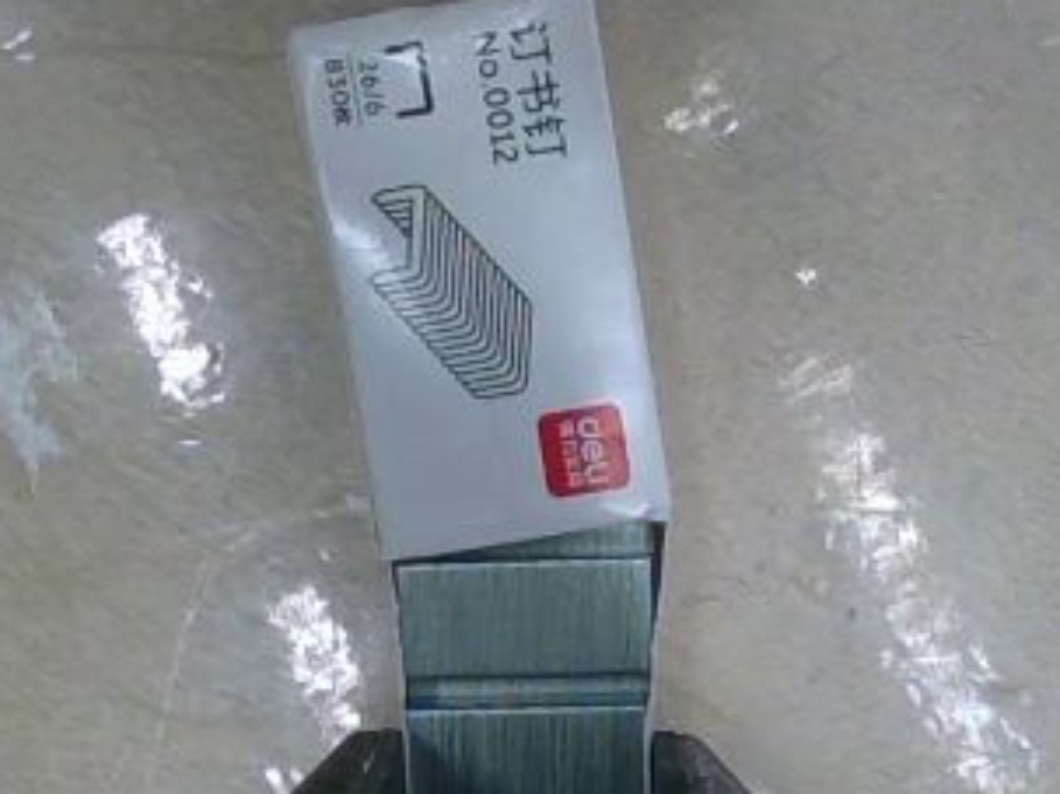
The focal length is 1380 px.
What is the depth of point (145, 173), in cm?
15.3
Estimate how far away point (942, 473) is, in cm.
15.3
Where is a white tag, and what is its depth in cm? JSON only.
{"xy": [456, 120], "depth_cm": 13.6}
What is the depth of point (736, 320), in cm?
15.2
